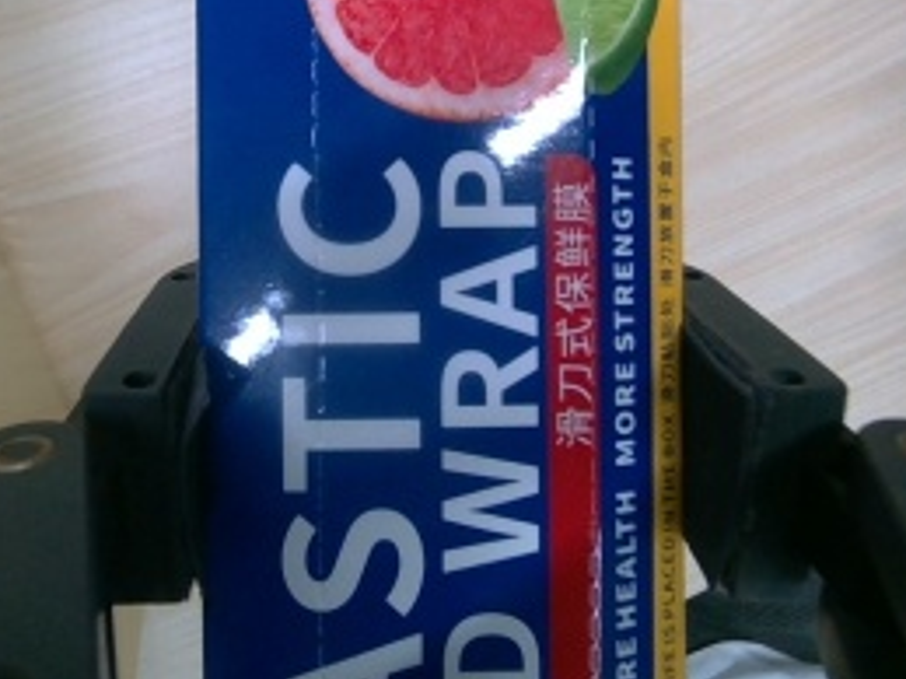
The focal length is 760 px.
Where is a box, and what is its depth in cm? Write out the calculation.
Position in the image: (442, 26)
Endpoints: (200, 263), (676, 260)
Apparent span = sqrt((676 - 200)^2 + (263 - 260)^2) = 476 px
Physical span ≈ 5.2 cm
Depth = focal length * physical span / apparent span = 760 * 5.2 / 476 = 8.3 cm
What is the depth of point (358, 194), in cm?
8.2
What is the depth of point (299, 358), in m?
0.082
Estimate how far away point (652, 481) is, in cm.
8.3
